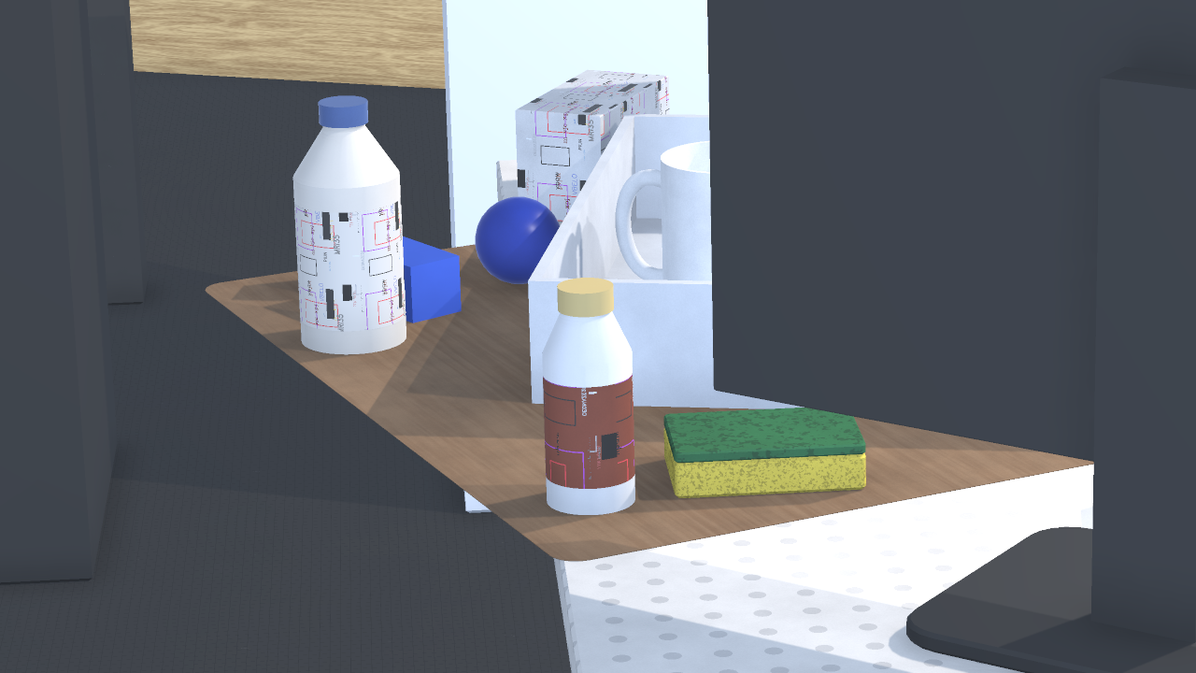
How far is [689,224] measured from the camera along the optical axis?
2.19 meters

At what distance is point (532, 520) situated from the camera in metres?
1.94

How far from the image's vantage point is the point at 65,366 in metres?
3.52

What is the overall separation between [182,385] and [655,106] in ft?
5.64

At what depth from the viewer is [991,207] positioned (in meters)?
1.76

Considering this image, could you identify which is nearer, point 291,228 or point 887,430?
point 887,430

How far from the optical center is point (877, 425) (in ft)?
6.79

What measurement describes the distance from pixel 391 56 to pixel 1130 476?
390.7 centimetres

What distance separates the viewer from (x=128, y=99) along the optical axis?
441.1 cm

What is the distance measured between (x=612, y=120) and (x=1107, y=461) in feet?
2.69

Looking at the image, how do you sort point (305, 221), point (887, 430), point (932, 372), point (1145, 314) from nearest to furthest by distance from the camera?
1. point (1145, 314)
2. point (932, 372)
3. point (887, 430)
4. point (305, 221)

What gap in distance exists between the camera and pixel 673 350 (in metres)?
2.10

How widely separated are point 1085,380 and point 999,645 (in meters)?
0.14

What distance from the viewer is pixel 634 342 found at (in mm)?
2103

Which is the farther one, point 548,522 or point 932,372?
point 548,522

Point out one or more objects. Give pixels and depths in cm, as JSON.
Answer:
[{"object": "ball", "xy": [514, 237], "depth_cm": 232.5}, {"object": "bottle", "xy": [588, 404], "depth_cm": 192.3}]

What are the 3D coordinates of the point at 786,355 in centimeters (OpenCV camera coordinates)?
(9.6, 1.0, 185.0)

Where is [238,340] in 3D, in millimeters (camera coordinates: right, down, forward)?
(-430, 5, 4338)
